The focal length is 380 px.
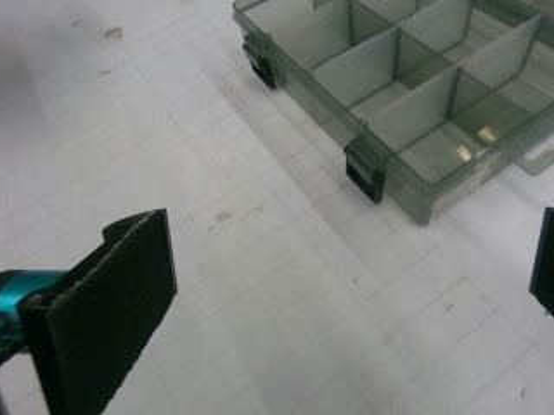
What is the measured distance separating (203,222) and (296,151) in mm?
71

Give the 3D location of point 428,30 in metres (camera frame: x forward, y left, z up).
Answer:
(0.228, -0.096, 0.112)

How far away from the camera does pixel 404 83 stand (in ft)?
0.789

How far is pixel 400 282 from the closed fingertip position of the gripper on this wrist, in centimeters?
8.4

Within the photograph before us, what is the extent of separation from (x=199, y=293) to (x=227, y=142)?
10.1 cm

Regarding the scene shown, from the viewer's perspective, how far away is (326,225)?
203mm

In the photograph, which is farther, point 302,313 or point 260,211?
point 260,211

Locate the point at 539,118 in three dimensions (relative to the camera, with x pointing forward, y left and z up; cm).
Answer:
(16.3, -12.2, 4.1)

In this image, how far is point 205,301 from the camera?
19.5 centimetres

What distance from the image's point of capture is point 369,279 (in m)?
0.182

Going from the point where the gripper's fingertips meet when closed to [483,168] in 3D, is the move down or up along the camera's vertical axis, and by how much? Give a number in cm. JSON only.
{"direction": "up", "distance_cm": 2.5}

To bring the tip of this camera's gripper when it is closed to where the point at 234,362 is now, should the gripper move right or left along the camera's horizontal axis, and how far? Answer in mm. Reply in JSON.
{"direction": "left", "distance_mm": 38}

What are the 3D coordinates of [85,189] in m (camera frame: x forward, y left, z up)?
(0.255, 0.123, 0.012)

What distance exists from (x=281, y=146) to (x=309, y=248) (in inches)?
2.94

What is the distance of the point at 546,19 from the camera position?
195mm

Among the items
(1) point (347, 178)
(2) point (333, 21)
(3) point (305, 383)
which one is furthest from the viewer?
(2) point (333, 21)

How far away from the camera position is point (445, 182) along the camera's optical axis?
0.155 m

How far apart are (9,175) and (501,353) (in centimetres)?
31.8

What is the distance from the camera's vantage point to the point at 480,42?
0.803 ft

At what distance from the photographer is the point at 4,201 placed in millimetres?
264

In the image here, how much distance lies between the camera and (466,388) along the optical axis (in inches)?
5.86

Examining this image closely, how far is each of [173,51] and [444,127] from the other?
0.226 metres

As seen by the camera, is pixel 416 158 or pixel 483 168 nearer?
pixel 483 168

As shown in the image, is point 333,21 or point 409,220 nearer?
point 409,220

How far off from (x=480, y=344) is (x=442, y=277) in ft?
0.110

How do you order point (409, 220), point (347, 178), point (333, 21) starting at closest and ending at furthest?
1. point (409, 220)
2. point (347, 178)
3. point (333, 21)

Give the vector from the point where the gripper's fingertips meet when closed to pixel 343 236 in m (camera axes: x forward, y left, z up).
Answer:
(0.086, -0.016, -0.009)
